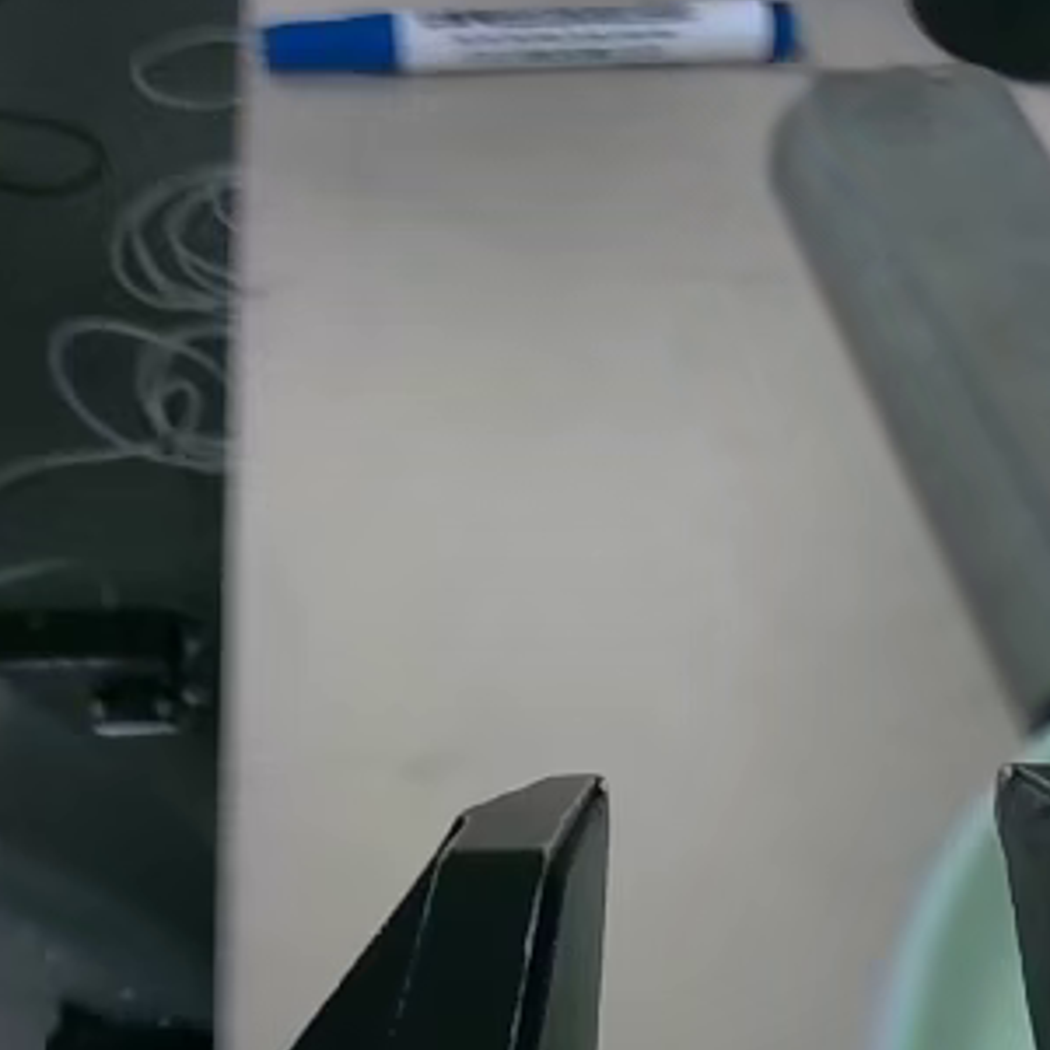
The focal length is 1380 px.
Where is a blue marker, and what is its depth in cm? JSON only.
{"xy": [719, 29], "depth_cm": 29.0}
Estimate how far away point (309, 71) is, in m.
0.277
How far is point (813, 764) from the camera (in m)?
0.213
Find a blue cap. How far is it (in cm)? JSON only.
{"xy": [362, 40], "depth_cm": 27.4}
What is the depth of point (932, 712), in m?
0.221
